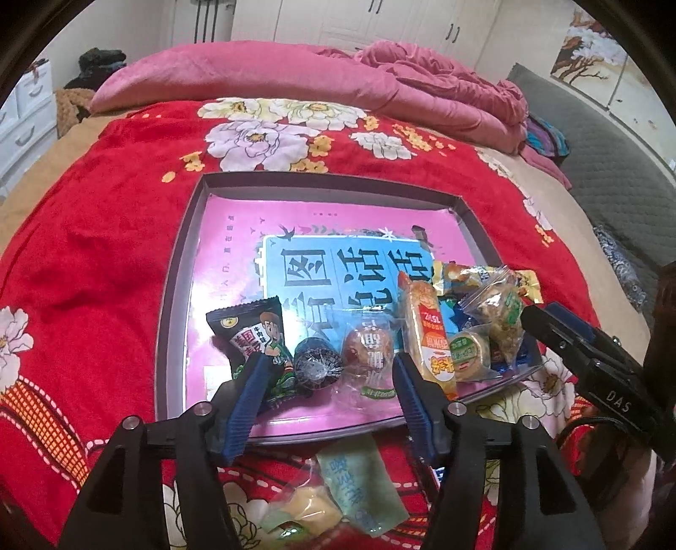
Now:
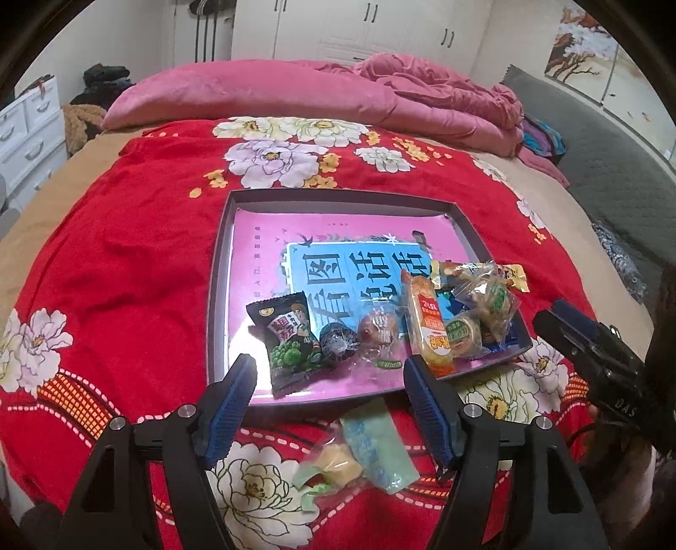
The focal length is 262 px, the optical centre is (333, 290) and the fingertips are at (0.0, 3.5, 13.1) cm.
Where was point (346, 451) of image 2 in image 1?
[323, 495]
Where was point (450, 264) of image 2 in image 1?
[455, 267]
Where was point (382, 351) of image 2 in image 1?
[372, 377]
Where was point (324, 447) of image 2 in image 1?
[297, 490]
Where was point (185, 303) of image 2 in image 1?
[143, 304]
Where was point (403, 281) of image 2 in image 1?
[400, 286]
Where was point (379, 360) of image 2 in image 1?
[367, 388]
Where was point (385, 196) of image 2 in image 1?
[382, 184]
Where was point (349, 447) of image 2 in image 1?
[327, 489]
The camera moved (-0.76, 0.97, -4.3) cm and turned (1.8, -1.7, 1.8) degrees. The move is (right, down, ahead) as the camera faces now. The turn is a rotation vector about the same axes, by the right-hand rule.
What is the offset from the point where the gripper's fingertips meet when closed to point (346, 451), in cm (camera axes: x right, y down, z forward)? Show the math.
In image 1: (323, 495)
Lens distortion: too large to triangulate
Depth by eye ≈ 15.6 cm
Right of the camera ≈ 0.9 cm
Down from the camera ≈ 11.1 cm
From the fingertips = (right, down, depth) - fingertips = (0.9, 11.1, 15.6) - (0.0, 3.5, 13.1) = (0.9, 7.6, 2.5) cm
Between the fingers? no
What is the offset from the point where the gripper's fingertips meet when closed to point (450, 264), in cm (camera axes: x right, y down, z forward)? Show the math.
In image 1: (455, 267)
Lens distortion: small
Corrected for the turn = (455, 267) rotated by (-1.8, 1.7, -1.8) degrees = (464, 271)
Parallax in x = 464 - 450 = 14 px
Pixels from centre = 464 - 333 = 131 px
Depth = (focal length · move right - pixels from centre · move ahead) / parallax = (262 · (-0.76) - 131 · (-4.3)) / 14 = (-199.12 - (-563.3)) / 14 = 364.18 / 14 = 26.0 cm
Right of the camera ≈ 12.6 cm
Down from the camera ≈ -2.8 cm
From the fingertips = (right, down, depth) - fingertips = (12.6, -2.8, 26.0) - (0.0, 3.5, 13.1) = (12.6, -6.3, 12.9) cm
Between the fingers? no
